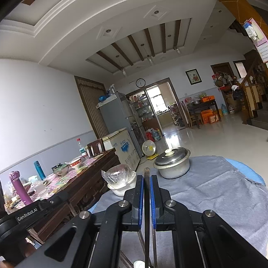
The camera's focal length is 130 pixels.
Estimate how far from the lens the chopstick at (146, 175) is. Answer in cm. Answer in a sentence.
In camera coordinates, the chopstick at (146, 175) has a depth of 12.0 cm.
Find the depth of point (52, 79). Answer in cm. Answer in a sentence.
From the viewpoint of this photo, point (52, 79) is 193.2 cm away.
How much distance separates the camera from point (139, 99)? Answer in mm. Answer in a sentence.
Measured from the camera, point (139, 99) is 4890 mm away.
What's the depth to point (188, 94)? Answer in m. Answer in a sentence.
The z-distance from the camera to point (188, 94) is 4.311 m.
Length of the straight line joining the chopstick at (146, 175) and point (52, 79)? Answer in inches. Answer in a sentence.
distance from the chopstick at (146, 175) to point (52, 79) is roughly 105.1 in
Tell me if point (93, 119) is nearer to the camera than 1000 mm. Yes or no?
No.
